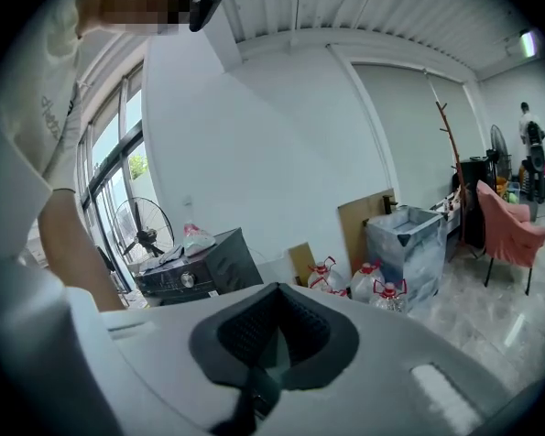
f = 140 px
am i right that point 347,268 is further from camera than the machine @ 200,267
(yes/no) yes
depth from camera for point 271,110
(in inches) The estimated depth of point 271,110 from the camera is 39.9 inches.
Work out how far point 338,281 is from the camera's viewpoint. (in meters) The distance between the lens and point 338,281 is 0.822 meters.
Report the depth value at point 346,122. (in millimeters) The distance between the lens and point 346,122 is 981 millimeters.
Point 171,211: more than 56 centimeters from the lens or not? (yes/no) yes
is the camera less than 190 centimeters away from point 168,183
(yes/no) yes
